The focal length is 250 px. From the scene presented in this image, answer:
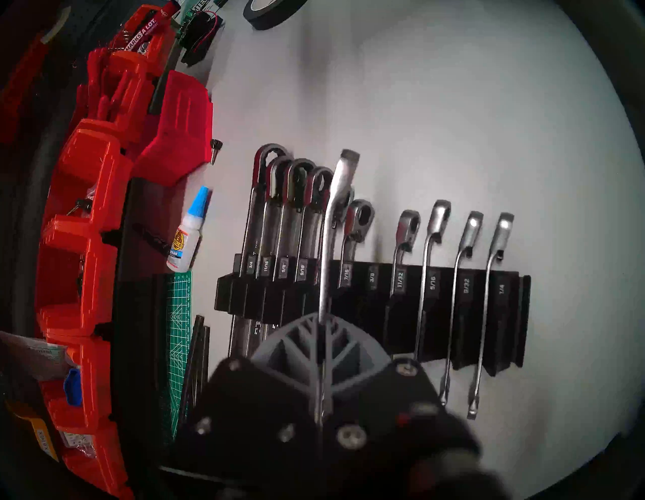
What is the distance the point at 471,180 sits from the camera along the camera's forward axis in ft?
0.510

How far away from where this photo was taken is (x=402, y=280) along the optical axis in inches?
5.74

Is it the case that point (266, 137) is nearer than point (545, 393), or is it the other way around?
point (545, 393)

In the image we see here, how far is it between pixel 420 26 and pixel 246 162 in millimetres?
221

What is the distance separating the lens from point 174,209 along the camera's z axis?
0.340 m

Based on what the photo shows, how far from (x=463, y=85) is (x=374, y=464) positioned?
0.751 feet

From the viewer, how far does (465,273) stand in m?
0.136

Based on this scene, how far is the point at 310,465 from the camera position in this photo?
0.045 metres

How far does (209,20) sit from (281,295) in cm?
53.2

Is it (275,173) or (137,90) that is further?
(137,90)

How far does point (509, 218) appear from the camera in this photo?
0.135 meters

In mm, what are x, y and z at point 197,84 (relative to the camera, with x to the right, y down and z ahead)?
(-178, -239, 313)

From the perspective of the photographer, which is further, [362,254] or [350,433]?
[362,254]

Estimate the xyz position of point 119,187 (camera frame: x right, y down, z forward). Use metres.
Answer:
(-0.221, -0.069, 0.237)

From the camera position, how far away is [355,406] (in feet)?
0.203

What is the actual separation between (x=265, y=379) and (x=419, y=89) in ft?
0.730

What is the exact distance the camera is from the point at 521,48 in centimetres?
14.0

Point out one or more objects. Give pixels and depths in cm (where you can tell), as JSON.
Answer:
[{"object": "long black plastic case", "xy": [436, 314], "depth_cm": 13.8}, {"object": "slim chrome wrench", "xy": [333, 223]}]
